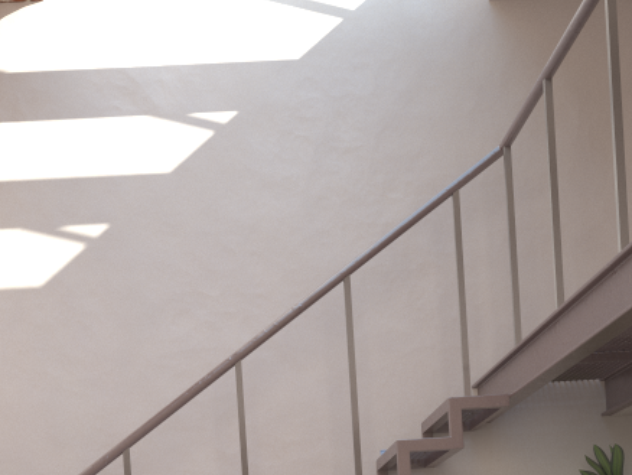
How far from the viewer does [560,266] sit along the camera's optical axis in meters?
5.47

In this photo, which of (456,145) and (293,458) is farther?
(456,145)

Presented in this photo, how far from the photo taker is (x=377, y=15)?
761 cm

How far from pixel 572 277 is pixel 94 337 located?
2.57 metres

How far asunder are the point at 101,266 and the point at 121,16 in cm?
131

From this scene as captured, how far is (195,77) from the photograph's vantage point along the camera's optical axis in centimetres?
746

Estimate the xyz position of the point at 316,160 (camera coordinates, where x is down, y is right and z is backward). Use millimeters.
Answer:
(-378, 2, -7385)

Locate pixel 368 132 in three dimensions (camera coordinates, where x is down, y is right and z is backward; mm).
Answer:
(-524, 277, -7441)

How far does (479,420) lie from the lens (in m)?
6.75

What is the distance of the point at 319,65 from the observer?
24.7ft

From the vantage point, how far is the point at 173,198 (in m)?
7.29

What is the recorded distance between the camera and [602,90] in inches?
298

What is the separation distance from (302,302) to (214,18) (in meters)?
1.97

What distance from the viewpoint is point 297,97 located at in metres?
7.47

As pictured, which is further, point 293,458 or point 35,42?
point 35,42

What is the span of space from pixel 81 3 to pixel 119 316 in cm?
164

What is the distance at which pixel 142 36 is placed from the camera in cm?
750

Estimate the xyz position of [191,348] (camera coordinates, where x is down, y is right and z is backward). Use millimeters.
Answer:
(573, -662, -7083)

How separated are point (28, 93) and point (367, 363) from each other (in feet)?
7.45

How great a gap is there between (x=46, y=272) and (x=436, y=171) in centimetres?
214
